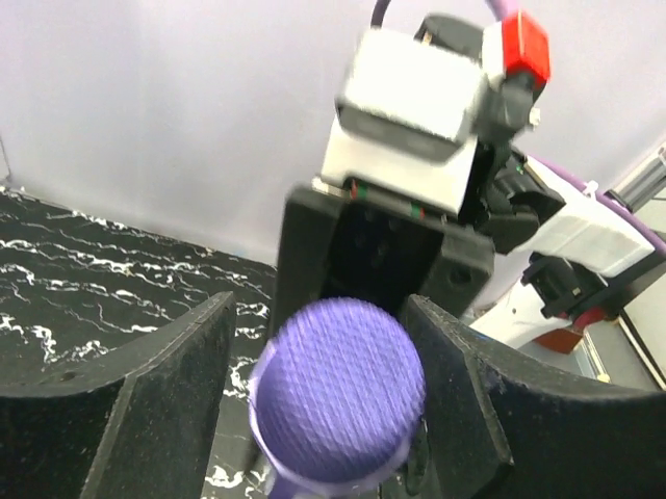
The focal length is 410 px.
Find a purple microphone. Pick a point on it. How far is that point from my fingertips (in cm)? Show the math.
Where the fingertips would meet: at (320, 302), depth: about 14.9 cm
Purple microphone: at (338, 384), depth: about 9.4 cm
Ahead = object depth - fingertip depth = 9.4 - 14.9 = -5.5 cm
Right of the fingertips: about 0.5 cm
Down from the fingertips: about 1.2 cm
Distance = sqrt(ahead^2 + right^2 + down^2) = sqrt((-5.5)^2 + 0.5^2 + 1.2^2) = 5.7 cm
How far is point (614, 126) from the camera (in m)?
0.586
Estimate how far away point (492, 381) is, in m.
0.074
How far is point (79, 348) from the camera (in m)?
0.592
